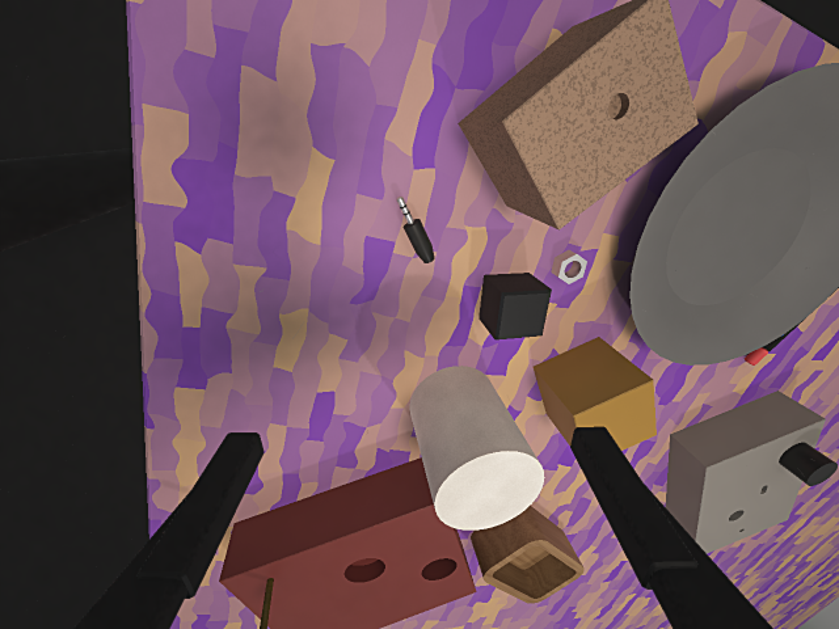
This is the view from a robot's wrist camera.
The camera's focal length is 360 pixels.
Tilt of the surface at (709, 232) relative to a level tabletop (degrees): 0
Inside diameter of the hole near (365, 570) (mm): 28
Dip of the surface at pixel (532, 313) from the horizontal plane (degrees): 0
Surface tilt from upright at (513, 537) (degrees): 0
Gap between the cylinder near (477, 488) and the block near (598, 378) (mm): 30
